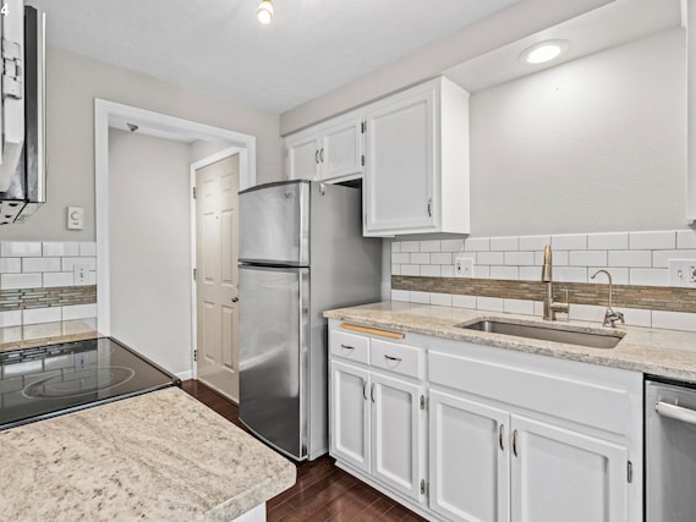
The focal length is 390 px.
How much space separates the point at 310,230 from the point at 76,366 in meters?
1.25

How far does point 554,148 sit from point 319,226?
4.18ft

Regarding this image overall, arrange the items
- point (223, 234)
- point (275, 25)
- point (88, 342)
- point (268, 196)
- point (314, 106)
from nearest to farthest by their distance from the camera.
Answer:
point (88, 342)
point (275, 25)
point (268, 196)
point (314, 106)
point (223, 234)

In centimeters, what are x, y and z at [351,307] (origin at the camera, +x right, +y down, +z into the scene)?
(2, 28, 232)

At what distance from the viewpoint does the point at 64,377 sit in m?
1.04

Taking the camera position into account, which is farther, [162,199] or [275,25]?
[162,199]

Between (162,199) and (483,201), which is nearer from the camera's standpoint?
(483,201)

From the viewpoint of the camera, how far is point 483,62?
1.90 m

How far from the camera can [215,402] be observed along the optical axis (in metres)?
3.15

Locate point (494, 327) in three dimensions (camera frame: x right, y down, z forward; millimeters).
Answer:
(753, 339, 1987)

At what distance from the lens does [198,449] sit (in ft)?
2.10

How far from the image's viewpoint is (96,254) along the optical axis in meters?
2.13

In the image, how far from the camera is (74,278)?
206 cm

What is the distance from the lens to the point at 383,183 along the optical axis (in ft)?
7.48

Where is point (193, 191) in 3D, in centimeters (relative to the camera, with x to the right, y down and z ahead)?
(-145, -66, 361)

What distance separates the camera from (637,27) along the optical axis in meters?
1.61

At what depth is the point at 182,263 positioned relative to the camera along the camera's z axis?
11.8ft

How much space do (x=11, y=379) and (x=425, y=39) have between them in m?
2.20

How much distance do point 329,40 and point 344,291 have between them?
1.37 metres

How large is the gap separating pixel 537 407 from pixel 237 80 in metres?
2.41

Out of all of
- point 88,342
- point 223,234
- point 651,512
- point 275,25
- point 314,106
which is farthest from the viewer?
point 223,234

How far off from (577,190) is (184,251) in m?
3.18

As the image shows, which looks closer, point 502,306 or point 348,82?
point 502,306
